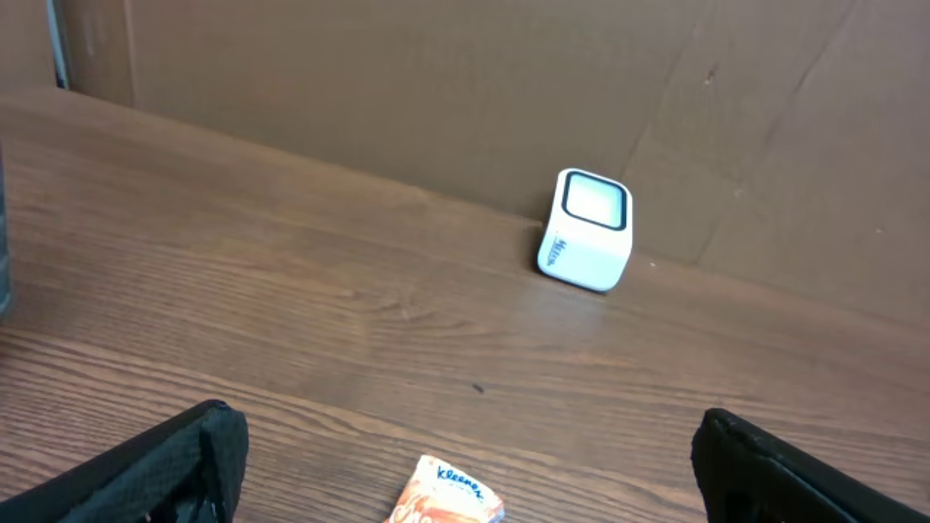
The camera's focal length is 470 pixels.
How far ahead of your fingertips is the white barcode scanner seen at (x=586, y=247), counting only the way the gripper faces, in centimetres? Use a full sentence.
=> Moving straight along its axis, the tool tip reaches the level of the white barcode scanner seen at (x=586, y=247) after 37.1 cm.
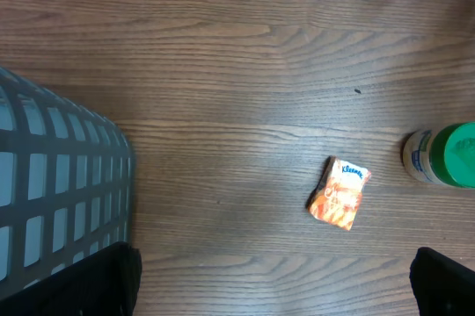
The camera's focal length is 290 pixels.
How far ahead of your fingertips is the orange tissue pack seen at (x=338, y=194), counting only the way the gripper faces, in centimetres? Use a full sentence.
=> Moving straight along its axis, the tool tip reaches the level of the orange tissue pack seen at (x=338, y=194) after 20.3 cm.
